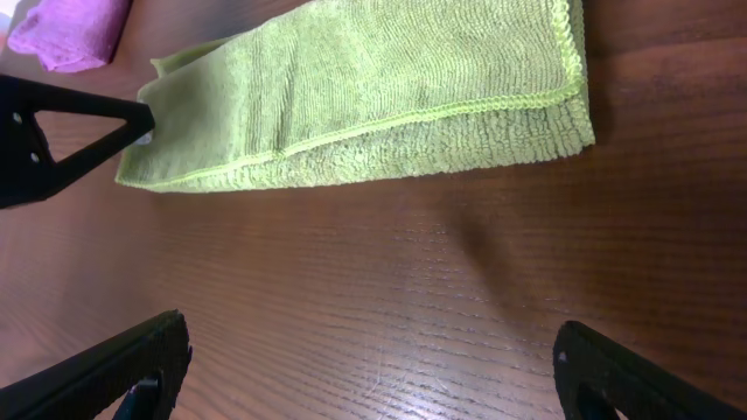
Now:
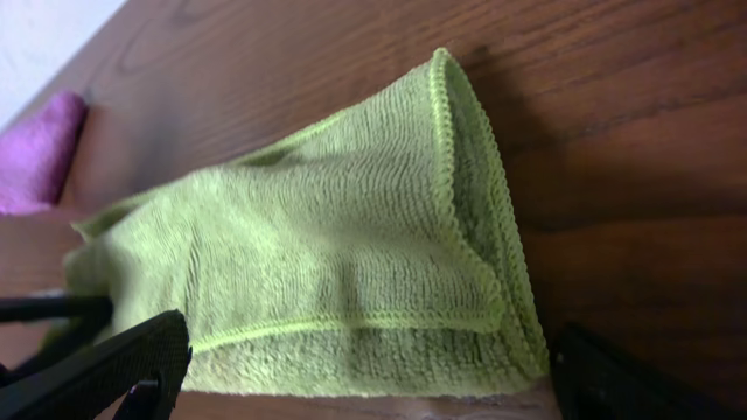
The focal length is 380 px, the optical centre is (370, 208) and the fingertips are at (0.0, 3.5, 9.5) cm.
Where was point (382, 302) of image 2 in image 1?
[478, 93]
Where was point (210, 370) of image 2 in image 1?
[306, 165]
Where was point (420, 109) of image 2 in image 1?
out of view
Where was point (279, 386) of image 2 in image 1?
[371, 169]
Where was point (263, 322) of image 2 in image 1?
[361, 124]
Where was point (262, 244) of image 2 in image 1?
[362, 62]
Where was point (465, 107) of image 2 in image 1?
out of view
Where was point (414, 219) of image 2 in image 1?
[518, 23]
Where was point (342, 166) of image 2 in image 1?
out of view
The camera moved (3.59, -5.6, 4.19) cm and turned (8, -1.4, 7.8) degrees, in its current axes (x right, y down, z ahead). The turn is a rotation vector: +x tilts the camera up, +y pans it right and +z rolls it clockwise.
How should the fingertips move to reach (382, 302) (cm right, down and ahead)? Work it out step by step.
Same point in image 1: (478, 93)
Lens distortion: small
Without the rotation = (478, 93) rotated by (-8, 1.4, -7.8) degrees = (472, 135)
Parallax in y = 135 - 302 = -167 px
Pixels from centre = 135 - 208 = -73 px
Depth = (focal length * move down - pixels from centre * move ahead) / parallax = (380 * (-5.6) - (-73) * 4.19) / (-167) = (-2128 - (-305.87)) / (-167) = -1822.13 / (-167) = 10.9 cm
Right of the camera = (x - centre x) * depth / focal length = (382 - 370) * 10.9 / 380 = 0.3 cm
Down from the camera = (y - centre y) * depth / focal length = (302 - 208) * 10.9 / 380 = 2.7 cm
Offset = (right, down, depth) - fingertips = (0.3, 2.7, 10.9) - (0.0, 3.5, 9.5) = (0.3, -0.8, 1.4) cm
If I closed now, would that point be between the fingertips? no
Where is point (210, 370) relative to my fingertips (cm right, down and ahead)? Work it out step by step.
Same point in image 1: (306, 165)
Lens distortion: small
Without the rotation = (306, 165) rotated by (-8, 1.4, -7.8) degrees = (314, 227)
Parallax in y = 227 - 370 = -143 px
Pixels from centre = 227 - 208 = 19 px
Depth = (focal length * move down - pixels from centre * move ahead) / parallax = (380 * (-5.6) - 19 * 4.19) / (-143) = (-2128 - 79.61) / (-143) = -2207.61 / (-143) = 15.4 cm
Right of the camera = (x - centre x) * depth / focal length = (210 - 370) * 15.4 / 380 = -6.5 cm
Down from the camera = (y - centre y) * depth / focal length = (370 - 208) * 15.4 / 380 = 6.6 cm
Offset = (right, down, depth) - fingertips = (-6.5, 6.6, 15.4) - (0.0, 3.5, 9.5) = (-6.5, 3.1, 5.9) cm
If I closed now, would that point be between the fingertips? no
